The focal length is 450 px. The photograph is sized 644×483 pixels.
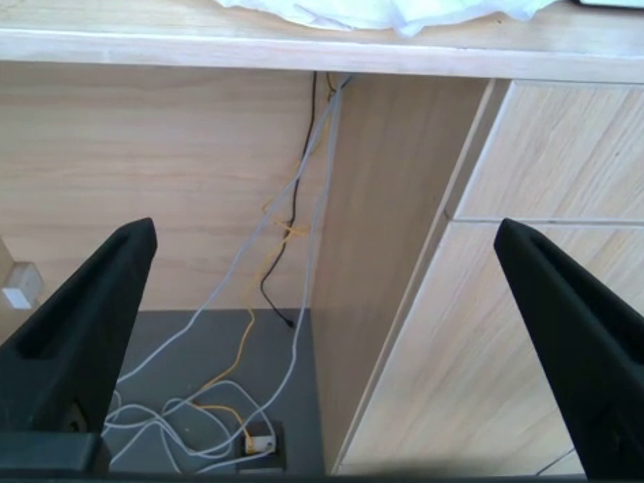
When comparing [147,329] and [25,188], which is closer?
[25,188]

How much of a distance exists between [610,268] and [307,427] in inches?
28.87

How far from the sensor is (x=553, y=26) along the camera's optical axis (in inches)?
12.61

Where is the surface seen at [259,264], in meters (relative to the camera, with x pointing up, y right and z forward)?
(-0.058, -0.150, 1.062)

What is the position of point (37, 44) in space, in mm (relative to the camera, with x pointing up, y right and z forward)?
(120, -173, 260)

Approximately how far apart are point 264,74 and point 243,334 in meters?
0.660

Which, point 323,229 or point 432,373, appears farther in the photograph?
point 323,229

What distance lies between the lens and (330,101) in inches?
29.88

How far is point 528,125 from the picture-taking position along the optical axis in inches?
13.66

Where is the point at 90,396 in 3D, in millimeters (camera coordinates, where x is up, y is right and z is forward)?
(-31, -46, 84)

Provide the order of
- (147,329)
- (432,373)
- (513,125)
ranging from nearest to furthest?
(513,125)
(432,373)
(147,329)

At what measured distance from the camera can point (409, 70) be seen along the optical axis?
0.307 metres

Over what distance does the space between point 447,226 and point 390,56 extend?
0.584 ft

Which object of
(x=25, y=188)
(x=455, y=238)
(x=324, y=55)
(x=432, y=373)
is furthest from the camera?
(x=25, y=188)

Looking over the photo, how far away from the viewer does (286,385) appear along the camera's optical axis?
1.065 metres

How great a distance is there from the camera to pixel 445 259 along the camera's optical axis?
432 mm

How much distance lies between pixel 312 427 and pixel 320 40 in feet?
3.018

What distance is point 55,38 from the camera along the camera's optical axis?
0.257 metres

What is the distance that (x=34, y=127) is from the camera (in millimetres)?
746

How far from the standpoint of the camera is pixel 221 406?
1016 mm

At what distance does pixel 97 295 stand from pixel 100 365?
0.047ft

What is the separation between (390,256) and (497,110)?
24.6 centimetres

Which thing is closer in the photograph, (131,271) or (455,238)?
(131,271)
